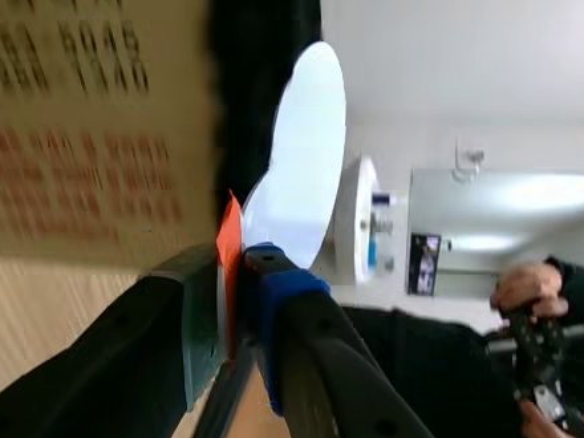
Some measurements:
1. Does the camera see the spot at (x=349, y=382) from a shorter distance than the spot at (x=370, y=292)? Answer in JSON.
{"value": true}
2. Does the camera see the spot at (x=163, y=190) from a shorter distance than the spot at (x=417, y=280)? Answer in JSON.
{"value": true}
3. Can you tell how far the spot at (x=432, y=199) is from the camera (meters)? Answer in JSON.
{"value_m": 2.55}
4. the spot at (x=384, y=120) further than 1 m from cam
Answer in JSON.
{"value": true}
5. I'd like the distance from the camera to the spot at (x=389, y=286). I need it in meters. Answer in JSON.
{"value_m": 2.46}
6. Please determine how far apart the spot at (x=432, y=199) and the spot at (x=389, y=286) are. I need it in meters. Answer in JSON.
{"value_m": 0.47}
